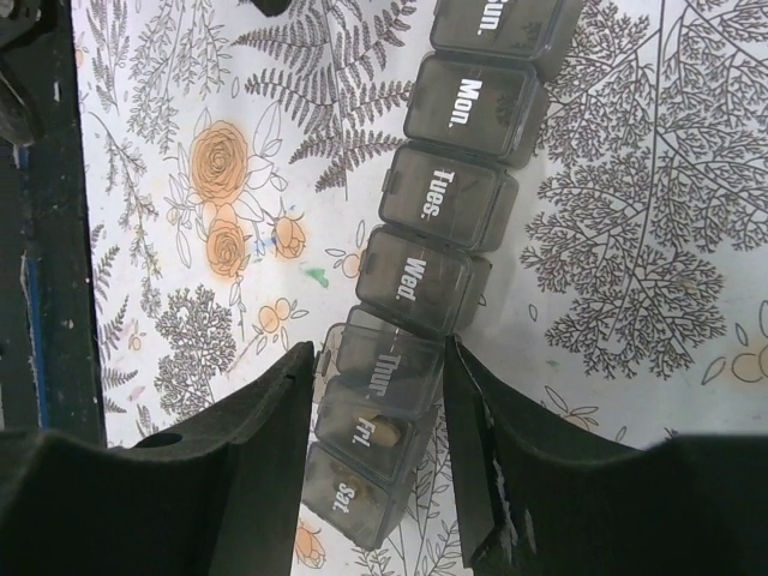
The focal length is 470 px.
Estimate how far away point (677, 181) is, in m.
0.137
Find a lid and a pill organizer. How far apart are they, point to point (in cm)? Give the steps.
Lid: at (471, 107), depth ≈ 14.1 cm
Pill organizer: at (449, 197), depth ≈ 14.6 cm
Gap in the image plane ≈ 2.7 cm
Depth gap = 14.6 - 14.1 = 0.5 cm
Straight-line distance = √(gap in the image plane² + depth gap²) = √(2.7² + 0.5²) = 2.7 cm
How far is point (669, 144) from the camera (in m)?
0.137
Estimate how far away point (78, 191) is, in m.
0.292
